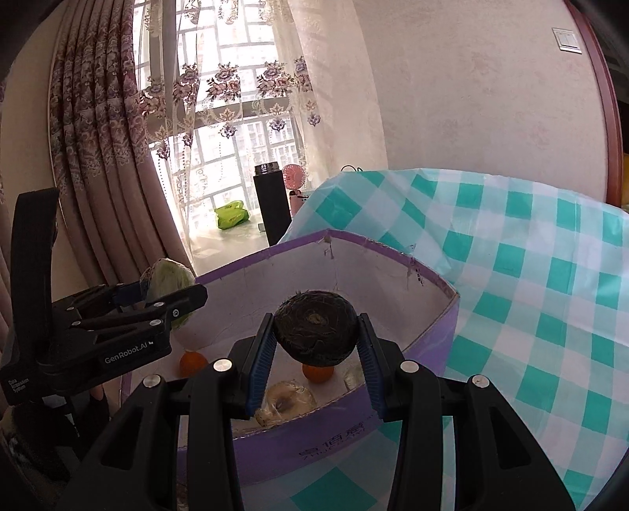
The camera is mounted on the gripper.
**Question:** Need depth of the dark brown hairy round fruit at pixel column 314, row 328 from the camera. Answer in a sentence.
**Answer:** It's 10.7 cm away.

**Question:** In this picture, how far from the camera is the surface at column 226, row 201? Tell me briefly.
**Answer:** Depth: 117.4 cm.

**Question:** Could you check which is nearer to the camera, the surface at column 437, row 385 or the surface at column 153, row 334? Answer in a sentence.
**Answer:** It looks like the surface at column 437, row 385 is nearer.

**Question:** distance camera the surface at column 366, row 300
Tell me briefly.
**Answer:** Maybe 35.5 cm.

